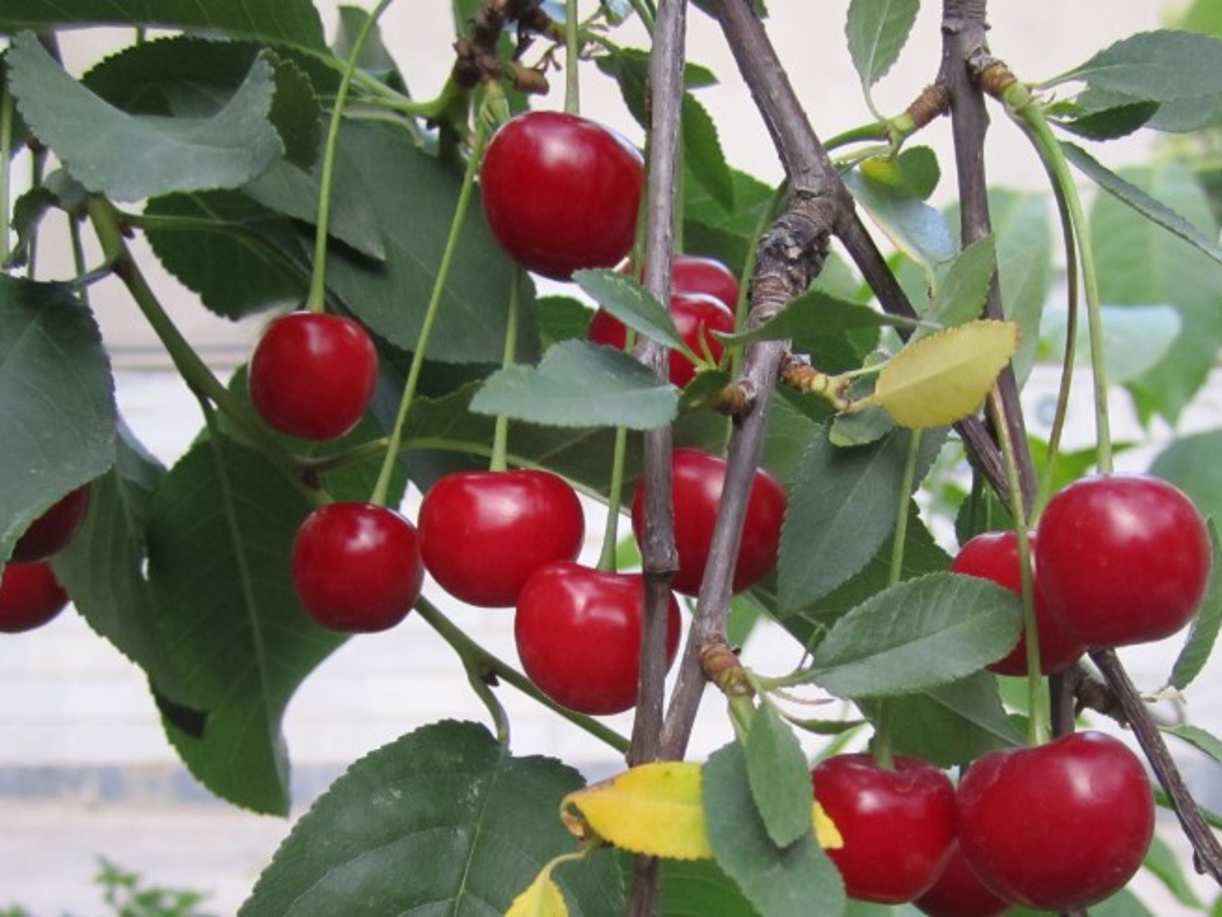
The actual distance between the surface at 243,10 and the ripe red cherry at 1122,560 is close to 16.0 cm.
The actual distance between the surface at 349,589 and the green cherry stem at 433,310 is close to 3.9 cm.
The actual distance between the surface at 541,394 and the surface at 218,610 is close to 16.3 cm.
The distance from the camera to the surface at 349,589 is 29.4 cm.
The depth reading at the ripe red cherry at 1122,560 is 23.1 cm.
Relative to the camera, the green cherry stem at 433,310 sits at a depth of 29.2 cm.
